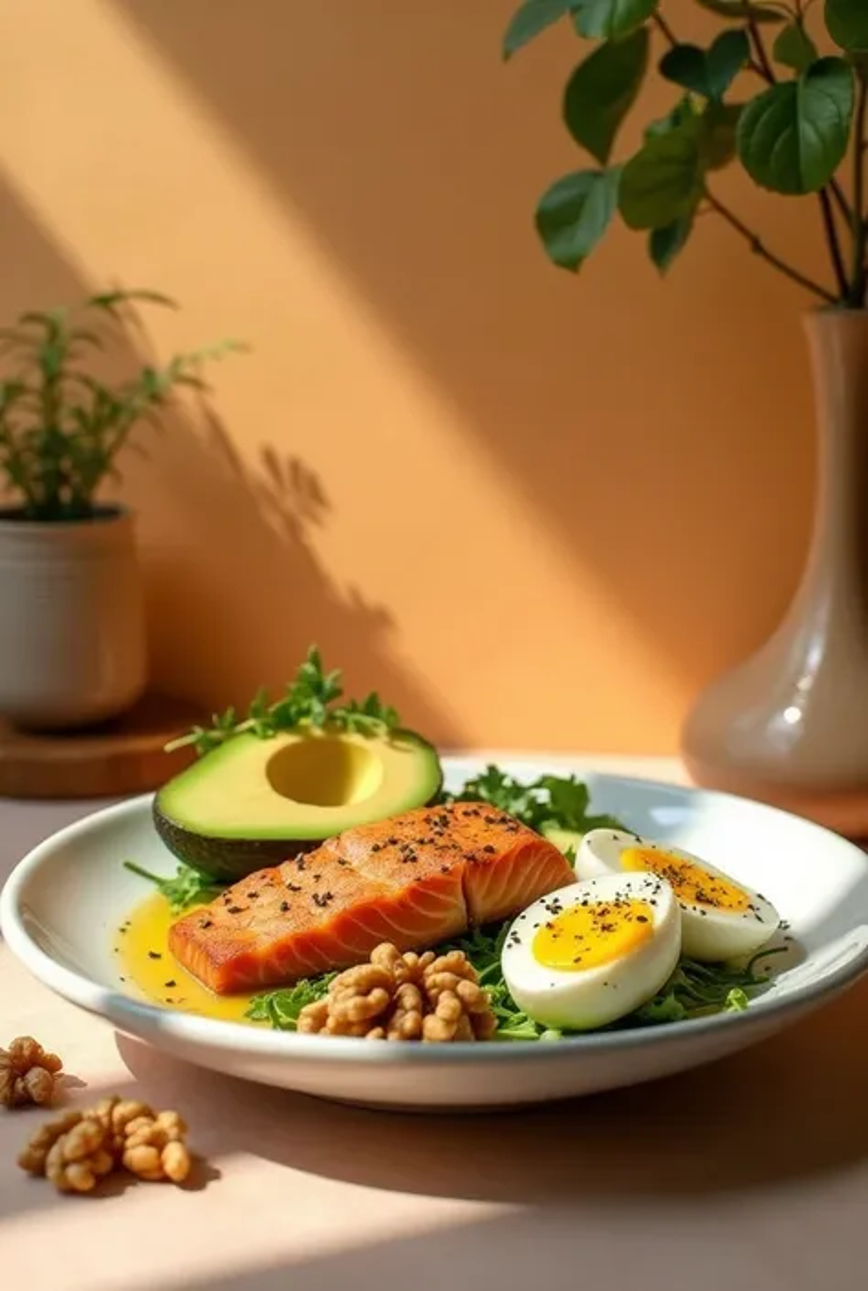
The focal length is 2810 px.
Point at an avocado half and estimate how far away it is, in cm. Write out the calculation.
Pixel: (290, 793)
Endpoints: (158, 826), (436, 757)
Span in pixels = √((436 − 158)² + (826 − 757)²) = 286 px
Actual span ≈ 8.6 cm
Depth = focal length × actual span / span in pixels = 2810 × 8.6 / 286 = 84.5 cm
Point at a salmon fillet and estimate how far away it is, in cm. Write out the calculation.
Pixel: (367, 898)
Endpoints: (173, 953), (550, 843)
Span in pixels = √((550 − 173)² + (953 − 843)²) = 393 px
Actual span ≈ 10.7 cm
Depth = focal length × actual span / span in pixels = 2810 × 10.7 / 393 = 76.5 cm
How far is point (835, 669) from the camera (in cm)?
90.6
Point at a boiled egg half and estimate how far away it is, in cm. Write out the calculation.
Pixel: (694, 890)
Endpoints: (585, 835), (768, 940)
Span in pixels = √((768 − 585)² + (940 − 835)²) = 211 px
Actual span ≈ 5.8 cm
Depth = focal length × actual span / span in pixels = 2810 × 5.8 / 211 = 77.2 cm
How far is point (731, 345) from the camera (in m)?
0.98
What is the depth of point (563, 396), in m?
1.00
